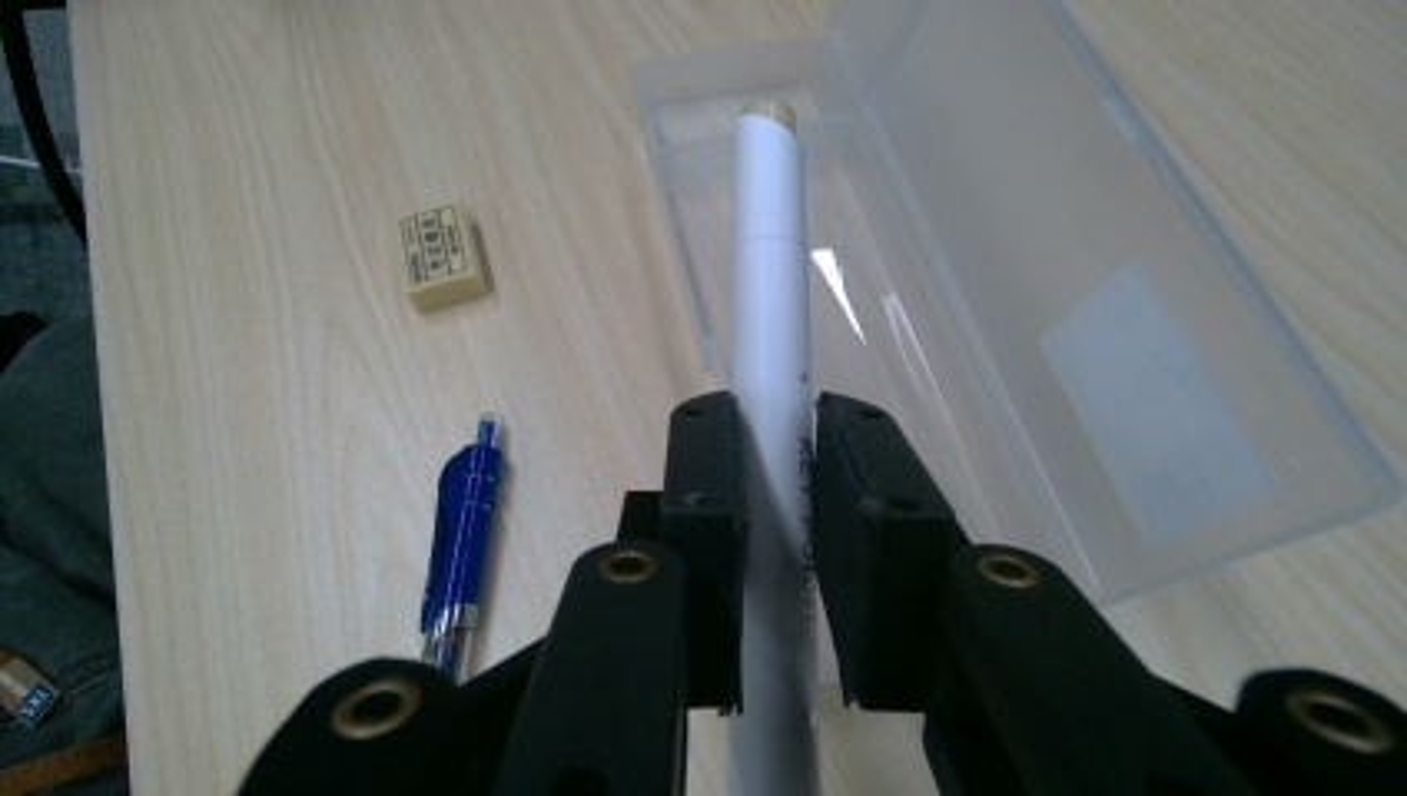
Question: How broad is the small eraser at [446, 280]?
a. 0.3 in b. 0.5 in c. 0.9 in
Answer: c

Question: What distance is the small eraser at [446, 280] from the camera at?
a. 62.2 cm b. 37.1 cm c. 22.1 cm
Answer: c

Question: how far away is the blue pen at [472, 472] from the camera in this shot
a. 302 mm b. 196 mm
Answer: b

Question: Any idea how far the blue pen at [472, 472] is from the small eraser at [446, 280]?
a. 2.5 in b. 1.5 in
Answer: a

